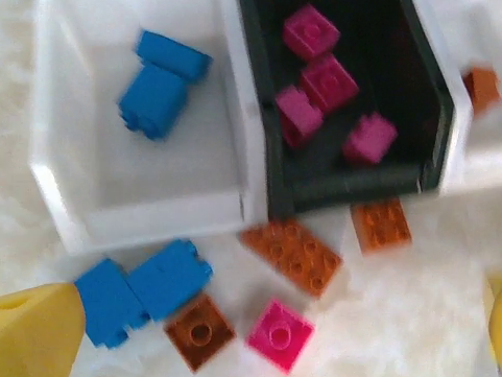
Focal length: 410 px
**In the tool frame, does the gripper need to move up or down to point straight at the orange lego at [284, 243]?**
down

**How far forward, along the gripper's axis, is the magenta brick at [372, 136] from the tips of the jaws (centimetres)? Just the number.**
19.9

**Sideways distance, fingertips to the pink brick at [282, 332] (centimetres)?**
0.2 left

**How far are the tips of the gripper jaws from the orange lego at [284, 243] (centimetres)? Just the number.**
17.6

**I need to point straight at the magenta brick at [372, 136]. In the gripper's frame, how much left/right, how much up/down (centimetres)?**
6.0 right and 4.2 down

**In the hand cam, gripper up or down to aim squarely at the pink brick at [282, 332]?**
down

